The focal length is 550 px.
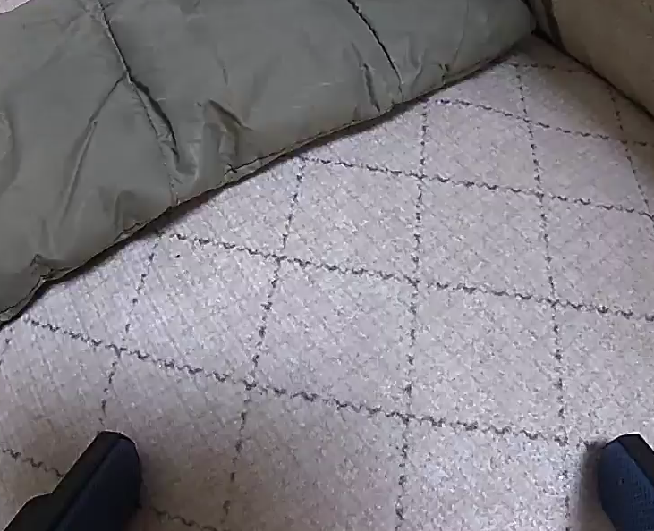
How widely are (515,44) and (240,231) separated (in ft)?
0.429

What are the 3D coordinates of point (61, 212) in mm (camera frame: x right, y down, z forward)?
(-66, -13, 124)

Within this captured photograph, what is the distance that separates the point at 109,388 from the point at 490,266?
96 mm

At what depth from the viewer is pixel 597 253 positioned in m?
0.132

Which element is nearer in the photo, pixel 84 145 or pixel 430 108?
pixel 84 145

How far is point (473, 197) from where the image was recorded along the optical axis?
0.477 feet

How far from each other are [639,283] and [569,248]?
2.1cm

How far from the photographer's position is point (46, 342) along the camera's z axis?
4.90 inches

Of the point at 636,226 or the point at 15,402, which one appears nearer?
the point at 15,402

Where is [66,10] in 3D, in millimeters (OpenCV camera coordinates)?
(-99, -95, 174)

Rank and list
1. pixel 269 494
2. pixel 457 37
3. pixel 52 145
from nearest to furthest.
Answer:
pixel 269 494
pixel 52 145
pixel 457 37

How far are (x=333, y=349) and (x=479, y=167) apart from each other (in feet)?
0.231

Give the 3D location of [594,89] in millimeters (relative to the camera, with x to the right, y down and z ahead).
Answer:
(95, -64, 175)

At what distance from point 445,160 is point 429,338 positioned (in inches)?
2.29

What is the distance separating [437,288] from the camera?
129 mm

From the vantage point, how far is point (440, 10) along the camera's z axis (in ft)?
0.548

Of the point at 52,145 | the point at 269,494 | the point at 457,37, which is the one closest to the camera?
the point at 269,494

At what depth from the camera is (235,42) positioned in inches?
6.05

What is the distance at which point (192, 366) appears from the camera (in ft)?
0.394

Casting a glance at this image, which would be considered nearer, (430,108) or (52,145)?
(52,145)

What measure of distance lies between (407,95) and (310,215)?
2.00 inches

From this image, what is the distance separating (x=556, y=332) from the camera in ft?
0.392

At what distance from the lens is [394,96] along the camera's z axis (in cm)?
15.8
